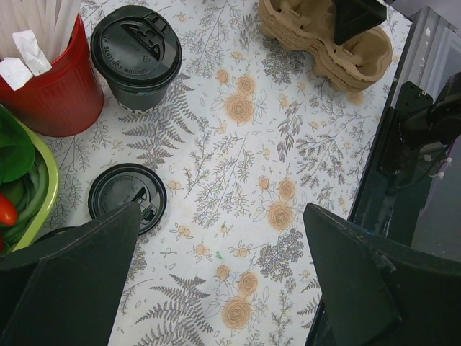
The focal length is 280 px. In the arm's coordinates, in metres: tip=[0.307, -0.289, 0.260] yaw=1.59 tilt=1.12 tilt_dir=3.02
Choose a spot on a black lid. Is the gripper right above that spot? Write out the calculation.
Black lid: at (137, 53)
Spot straight below the gripper: (172, 226)
Error right in the picture: about -0.056 m
Error up in the picture: about 0.162 m
Picture right, in the arm's axes = (cos(yaw), sin(yaw)) = (cos(1.59), sin(1.59)) = (-0.019, 1.000)
Picture up, in the arm's axes = (-sin(yaw), cos(yaw)) = (-1.000, -0.019)
Move = error right * picture right + error up * picture up = -0.056 * (-0.019, 1.000) + 0.162 * (-1.000, -0.019) = (-0.161, -0.059) m
Target = tip + move = (0.307, -0.289) + (-0.161, -0.059) = (0.146, -0.348) m
Distance to move = sqrt((-0.161)^2 + (-0.059)^2) = 0.171 m
Lined up (within 0.02 m)? 0.171 >= 0.02, so no
